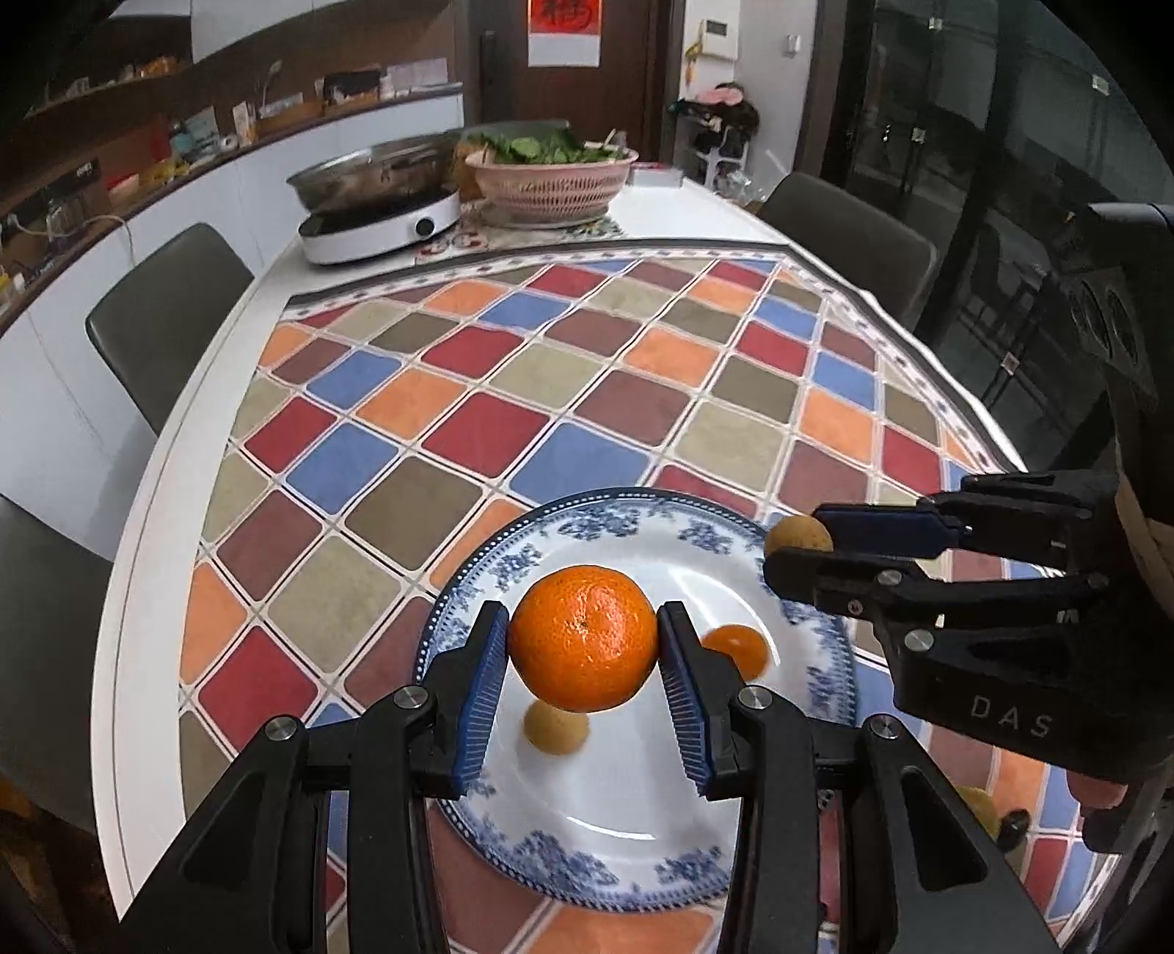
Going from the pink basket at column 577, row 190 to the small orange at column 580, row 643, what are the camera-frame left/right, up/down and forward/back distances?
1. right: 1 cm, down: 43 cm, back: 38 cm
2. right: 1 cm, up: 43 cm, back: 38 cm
1.
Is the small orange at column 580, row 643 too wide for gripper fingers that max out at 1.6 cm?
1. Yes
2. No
1.
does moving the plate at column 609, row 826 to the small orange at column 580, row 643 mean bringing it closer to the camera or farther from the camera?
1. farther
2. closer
2.
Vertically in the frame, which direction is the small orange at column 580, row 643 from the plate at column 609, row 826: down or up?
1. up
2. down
1.
